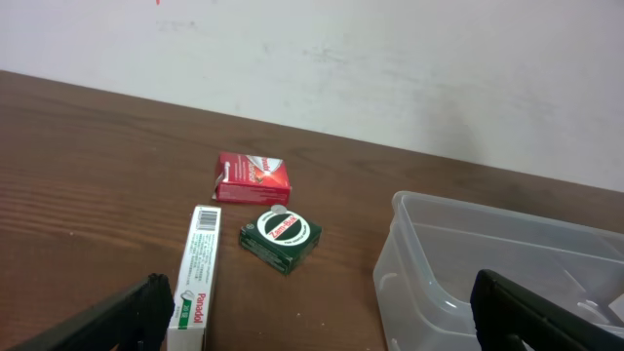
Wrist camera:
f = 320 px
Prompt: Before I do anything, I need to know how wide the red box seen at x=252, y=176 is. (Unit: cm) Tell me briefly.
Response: Around 8.8 cm, I'd say.

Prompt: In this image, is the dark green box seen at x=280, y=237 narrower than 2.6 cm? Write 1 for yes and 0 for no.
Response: 0

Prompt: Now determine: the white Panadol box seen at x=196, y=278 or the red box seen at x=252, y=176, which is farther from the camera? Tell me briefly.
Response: The red box is deeper.

